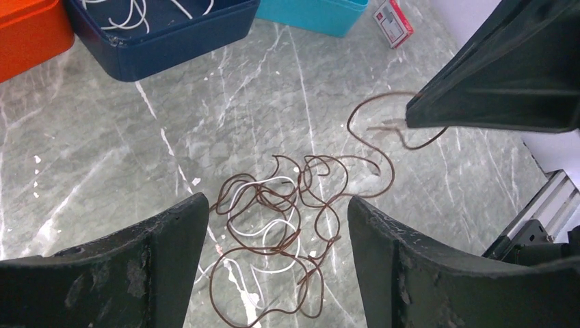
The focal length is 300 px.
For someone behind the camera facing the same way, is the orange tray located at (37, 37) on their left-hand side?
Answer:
yes
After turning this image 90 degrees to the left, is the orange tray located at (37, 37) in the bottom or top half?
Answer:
bottom
